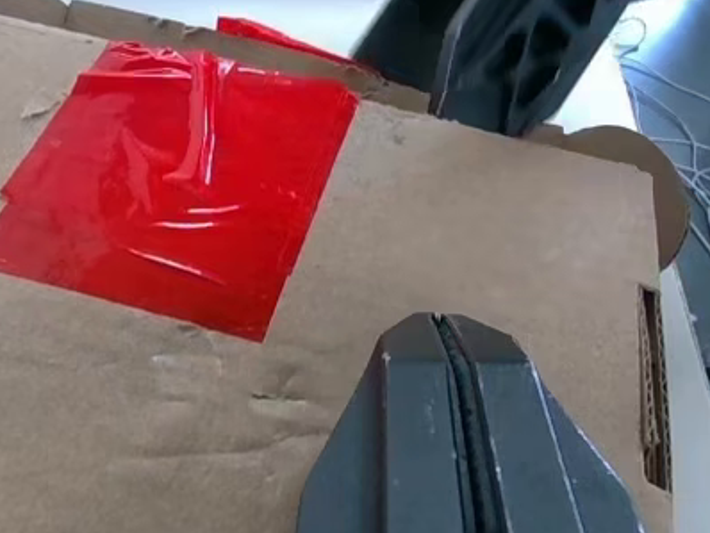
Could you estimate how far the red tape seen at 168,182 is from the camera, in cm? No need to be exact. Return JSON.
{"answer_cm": 12}
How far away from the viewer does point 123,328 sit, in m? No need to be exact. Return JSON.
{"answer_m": 0.10}
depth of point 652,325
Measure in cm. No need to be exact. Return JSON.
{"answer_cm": 12}
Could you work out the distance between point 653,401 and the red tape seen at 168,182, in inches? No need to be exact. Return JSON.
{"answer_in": 3}
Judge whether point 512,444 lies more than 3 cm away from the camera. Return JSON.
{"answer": true}
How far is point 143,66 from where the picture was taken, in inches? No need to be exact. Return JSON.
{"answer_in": 5}
